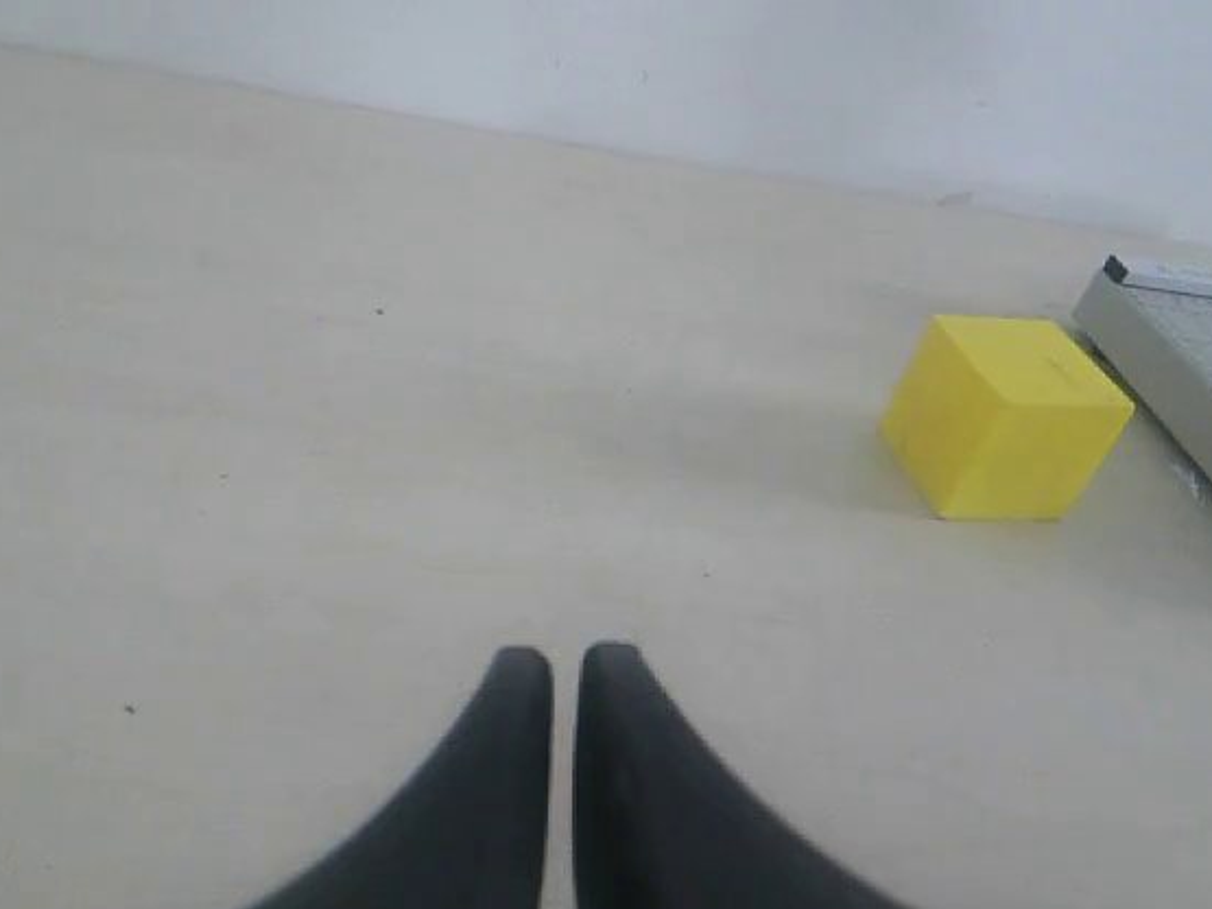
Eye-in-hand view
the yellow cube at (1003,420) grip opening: 83 mm
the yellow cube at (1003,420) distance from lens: 411 mm
